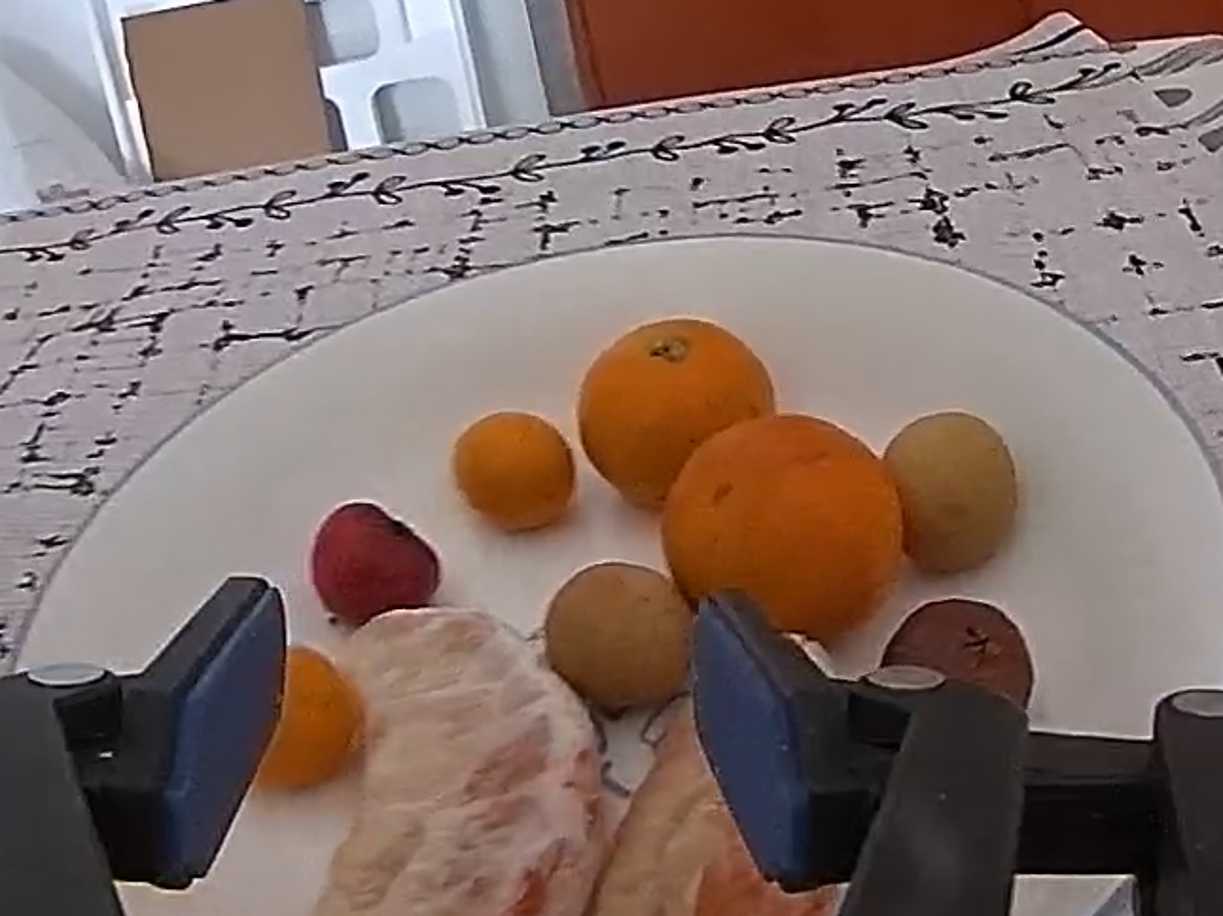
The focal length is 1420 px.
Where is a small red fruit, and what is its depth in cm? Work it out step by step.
Location: (372, 566)
Edge pixels: (311, 577), (427, 543)
Span in the image = sqrt((427 - 311)**2 + (577 - 543)**2) = 121 px
Actual span ~ 2.3 cm
Distance from the camera = focal length * actual span / span in the image = 1420 * 2.3 / 121 = 27.0 cm
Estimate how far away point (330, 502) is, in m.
0.288
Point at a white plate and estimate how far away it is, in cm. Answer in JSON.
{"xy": [1119, 576], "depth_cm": 20.8}
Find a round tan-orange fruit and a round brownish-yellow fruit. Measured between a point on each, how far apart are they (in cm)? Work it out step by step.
Round tan-orange fruit: at (782, 515), depth ~ 22.6 cm
Round brownish-yellow fruit: at (614, 627), depth ~ 22.9 cm
Difference across the image ~ 3.3 cm
Depth difference = 22.9 - 22.6 = 0.3 cm
Distance = sqrt(difference across the image**2 + depth difference**2) = sqrt(3.3**2 + 0.3**2) = 3.3 cm
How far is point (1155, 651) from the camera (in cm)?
18.8
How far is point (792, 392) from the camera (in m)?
0.281
